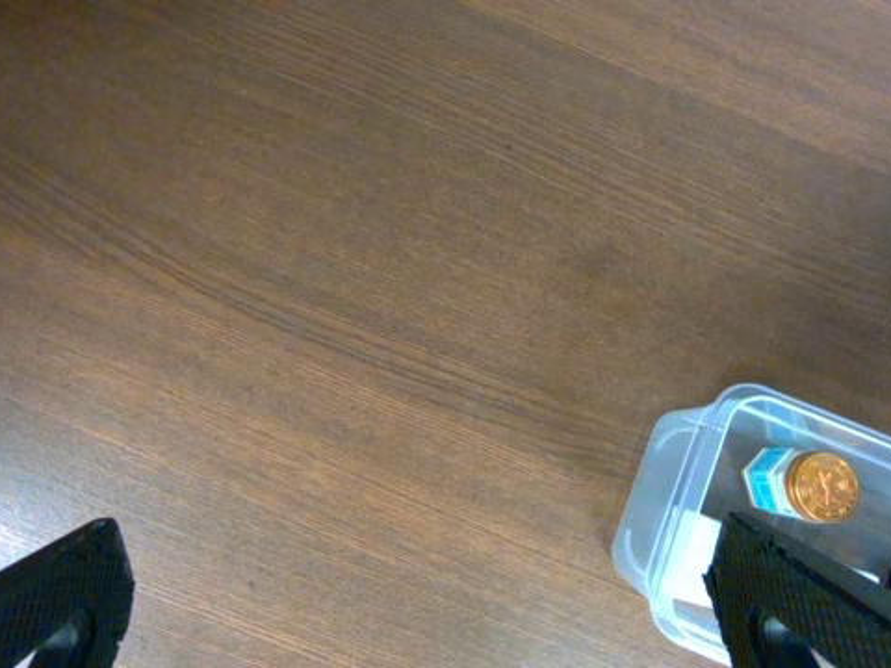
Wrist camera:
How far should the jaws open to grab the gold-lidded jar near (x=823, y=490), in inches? 1.6 inches
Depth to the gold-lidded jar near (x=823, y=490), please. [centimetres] 33.9 centimetres
